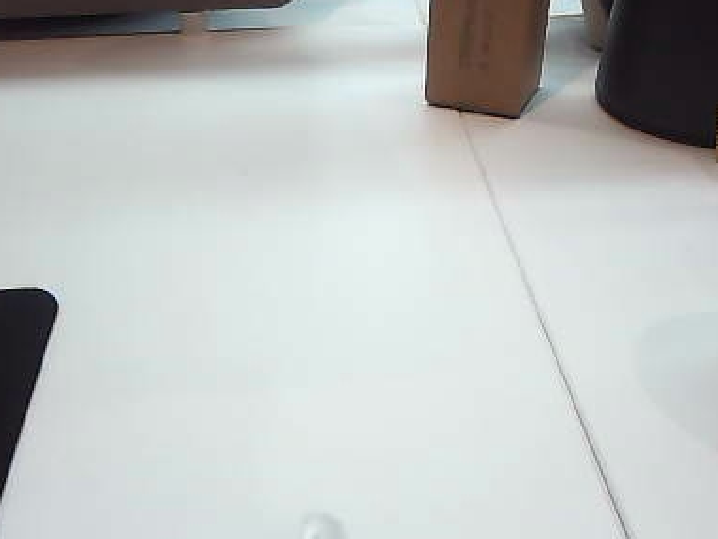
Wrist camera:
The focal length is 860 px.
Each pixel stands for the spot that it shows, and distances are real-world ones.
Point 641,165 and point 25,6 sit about 20.1 in from each other.
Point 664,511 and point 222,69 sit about 19.4 in from each other.
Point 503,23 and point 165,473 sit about 14.4 in from each other.
